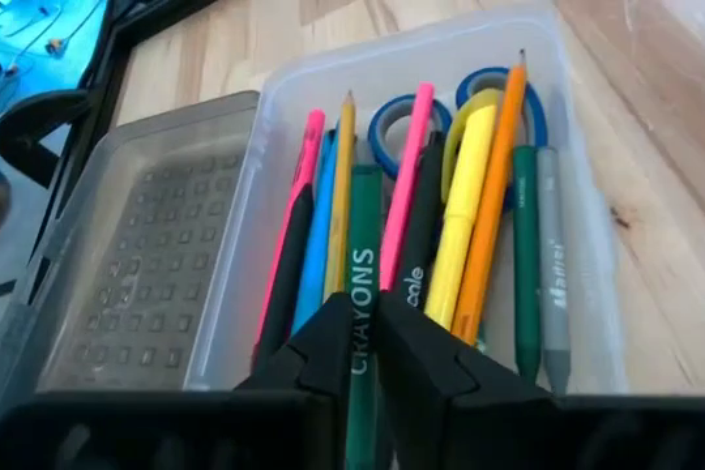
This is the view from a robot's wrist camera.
### Estimate the camera's range to the supply box located at (565, 261). Tell me briefly.
Roughly 15.2 centimeters.

### Please find the distance between the dotted lid located at (149, 261) and the gripper's fingertips. Tell me briefly.
The gap is 17.1 centimeters.

### How far to the left or right of where the gripper is pointing is the supply box located at (565, 261)? Tell me briefly.
About 7.6 centimeters right, I think.

